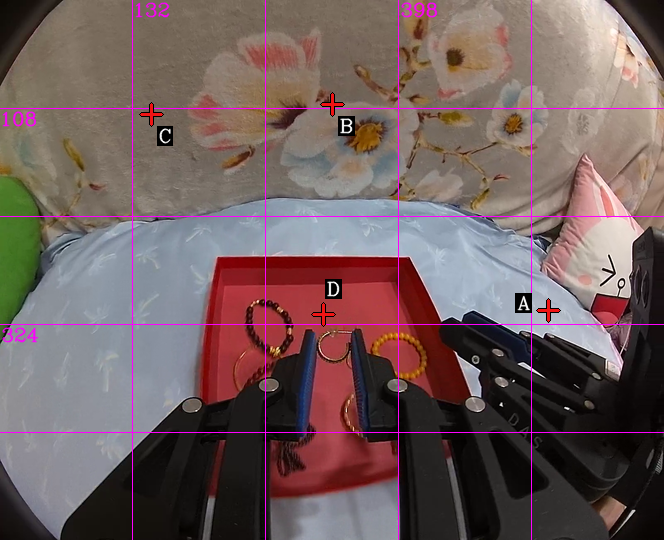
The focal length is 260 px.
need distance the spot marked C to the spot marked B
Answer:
0.253 m
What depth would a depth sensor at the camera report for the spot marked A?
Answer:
0.378 m
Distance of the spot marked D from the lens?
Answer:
0.297 m
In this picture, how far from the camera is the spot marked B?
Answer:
0.302 m
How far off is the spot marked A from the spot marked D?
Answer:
0.459 m
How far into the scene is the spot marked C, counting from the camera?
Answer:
0.228 m
